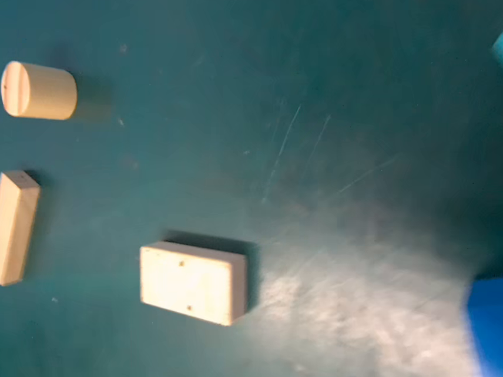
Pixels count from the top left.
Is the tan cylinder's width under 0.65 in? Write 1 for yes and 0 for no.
0
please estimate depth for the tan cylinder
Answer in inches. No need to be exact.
The tan cylinder appears at a camera distance of 9 in.
